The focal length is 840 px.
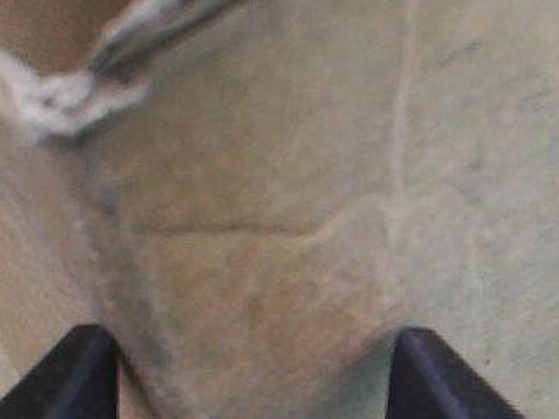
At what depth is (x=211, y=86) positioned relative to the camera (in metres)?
0.072

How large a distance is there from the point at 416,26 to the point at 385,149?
0.015 meters

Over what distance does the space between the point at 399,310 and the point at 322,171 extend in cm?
3.7

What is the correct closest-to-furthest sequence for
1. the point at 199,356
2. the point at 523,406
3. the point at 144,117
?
the point at 144,117, the point at 199,356, the point at 523,406

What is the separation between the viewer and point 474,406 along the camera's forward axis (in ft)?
0.319

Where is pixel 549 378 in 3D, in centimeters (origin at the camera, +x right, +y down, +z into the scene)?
(5.5, 3.4, 17.7)

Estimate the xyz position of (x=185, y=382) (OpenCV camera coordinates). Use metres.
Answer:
(-0.011, 0.020, 0.099)

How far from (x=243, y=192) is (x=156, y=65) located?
20 millimetres

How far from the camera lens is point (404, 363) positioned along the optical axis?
0.366 ft

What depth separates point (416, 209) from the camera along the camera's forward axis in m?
0.104

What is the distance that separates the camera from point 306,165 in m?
0.086

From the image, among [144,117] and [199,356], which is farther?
[199,356]

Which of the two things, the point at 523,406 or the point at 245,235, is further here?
the point at 523,406

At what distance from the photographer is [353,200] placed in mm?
95

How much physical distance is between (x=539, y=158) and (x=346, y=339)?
35 millimetres

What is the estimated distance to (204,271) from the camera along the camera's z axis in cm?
8.7

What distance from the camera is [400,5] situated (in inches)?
3.12

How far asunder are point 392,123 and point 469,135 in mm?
14

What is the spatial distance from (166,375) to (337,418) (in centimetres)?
4.0

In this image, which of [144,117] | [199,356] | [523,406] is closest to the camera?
[144,117]

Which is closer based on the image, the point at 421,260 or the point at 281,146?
the point at 281,146

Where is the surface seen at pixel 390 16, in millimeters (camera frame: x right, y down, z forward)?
(10, -18, 79)

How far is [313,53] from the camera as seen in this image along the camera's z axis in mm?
77
